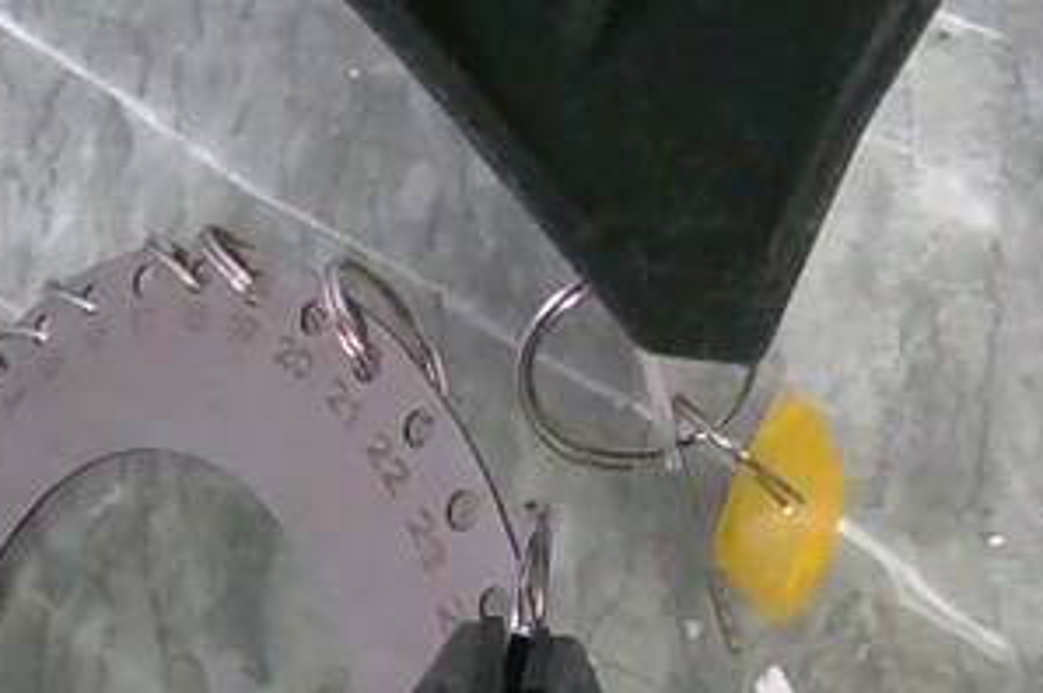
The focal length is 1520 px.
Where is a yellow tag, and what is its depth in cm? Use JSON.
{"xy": [771, 537], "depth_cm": 21.7}
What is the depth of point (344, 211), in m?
0.24
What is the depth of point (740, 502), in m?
0.22
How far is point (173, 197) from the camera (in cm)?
25.2
